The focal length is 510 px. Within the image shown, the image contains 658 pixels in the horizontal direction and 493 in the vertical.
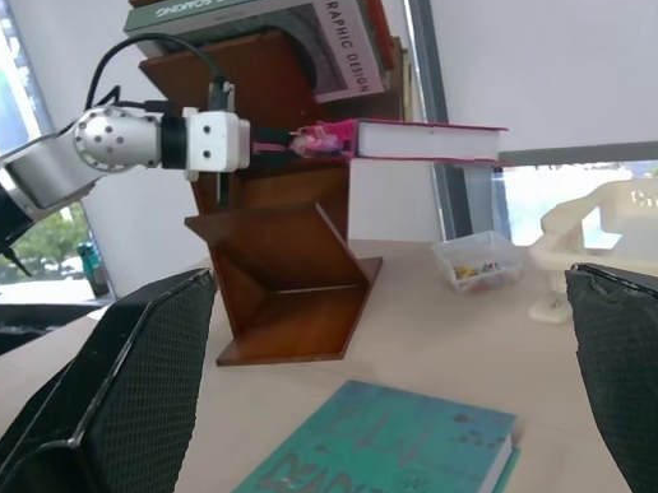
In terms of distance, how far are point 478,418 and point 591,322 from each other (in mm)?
318

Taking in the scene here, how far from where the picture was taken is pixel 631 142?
80.6 centimetres

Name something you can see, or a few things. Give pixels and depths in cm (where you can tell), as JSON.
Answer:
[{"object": "wooden bookshelf", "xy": [282, 269]}, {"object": "pink book", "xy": [429, 140], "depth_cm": 45.7}]

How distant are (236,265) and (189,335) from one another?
1.924 feet

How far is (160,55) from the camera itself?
0.515 meters

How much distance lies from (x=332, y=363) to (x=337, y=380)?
32 mm

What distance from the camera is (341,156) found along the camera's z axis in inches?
17.39

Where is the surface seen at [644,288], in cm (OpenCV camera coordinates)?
(5.0, 0.7, 7.7)

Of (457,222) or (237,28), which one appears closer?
(237,28)

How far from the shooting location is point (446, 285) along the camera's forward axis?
0.645 meters

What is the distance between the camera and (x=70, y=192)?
422 millimetres

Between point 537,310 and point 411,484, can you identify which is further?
point 537,310

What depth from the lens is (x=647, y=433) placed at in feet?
0.240

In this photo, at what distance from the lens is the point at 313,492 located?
0.354 metres

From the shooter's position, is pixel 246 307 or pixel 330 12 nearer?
pixel 330 12

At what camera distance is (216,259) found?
2.079 feet

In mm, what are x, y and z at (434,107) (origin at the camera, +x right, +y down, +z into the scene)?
(204, -270, 961)

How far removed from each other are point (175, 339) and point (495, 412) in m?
0.353
